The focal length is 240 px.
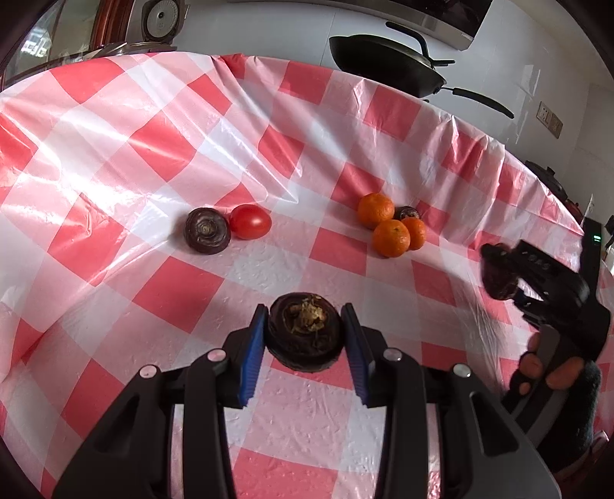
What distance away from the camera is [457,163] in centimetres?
24.2

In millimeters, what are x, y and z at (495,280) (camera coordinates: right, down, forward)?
(197, 29, 187)

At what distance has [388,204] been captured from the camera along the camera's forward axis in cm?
26.9

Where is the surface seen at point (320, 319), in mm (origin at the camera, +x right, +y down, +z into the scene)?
(7, 32, 112)

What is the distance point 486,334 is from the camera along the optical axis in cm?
19.5

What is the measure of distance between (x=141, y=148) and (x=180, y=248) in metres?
0.10

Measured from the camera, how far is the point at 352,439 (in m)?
0.11

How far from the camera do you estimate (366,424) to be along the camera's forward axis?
117mm

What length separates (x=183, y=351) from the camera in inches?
5.00

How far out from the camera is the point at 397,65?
0.36 m

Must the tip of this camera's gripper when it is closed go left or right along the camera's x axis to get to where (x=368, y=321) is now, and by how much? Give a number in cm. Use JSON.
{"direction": "right", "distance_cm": 5.0}

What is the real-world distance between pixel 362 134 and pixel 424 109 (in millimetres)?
86

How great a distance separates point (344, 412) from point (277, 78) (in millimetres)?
343

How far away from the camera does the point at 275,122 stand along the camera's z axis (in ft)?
0.87

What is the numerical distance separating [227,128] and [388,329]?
25.2 cm

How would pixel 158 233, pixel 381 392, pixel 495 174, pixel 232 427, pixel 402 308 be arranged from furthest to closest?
pixel 495 174 > pixel 402 308 > pixel 158 233 > pixel 232 427 > pixel 381 392

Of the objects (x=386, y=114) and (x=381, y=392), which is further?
(x=386, y=114)

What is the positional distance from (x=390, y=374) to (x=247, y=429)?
0.09m

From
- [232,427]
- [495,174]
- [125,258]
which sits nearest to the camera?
[232,427]

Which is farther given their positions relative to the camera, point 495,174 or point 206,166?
point 495,174

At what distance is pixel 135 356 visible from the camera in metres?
0.11

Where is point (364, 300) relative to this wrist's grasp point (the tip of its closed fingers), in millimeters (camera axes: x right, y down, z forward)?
(51, 7, 67)

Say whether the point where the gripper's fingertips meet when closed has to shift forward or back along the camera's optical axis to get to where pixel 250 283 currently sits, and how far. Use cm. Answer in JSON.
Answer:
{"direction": "forward", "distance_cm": 5.3}

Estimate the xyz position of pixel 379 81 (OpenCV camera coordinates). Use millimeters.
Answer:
(168, -395, 422)

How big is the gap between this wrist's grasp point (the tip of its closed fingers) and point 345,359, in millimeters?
52

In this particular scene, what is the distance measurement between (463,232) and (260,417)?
0.34 m
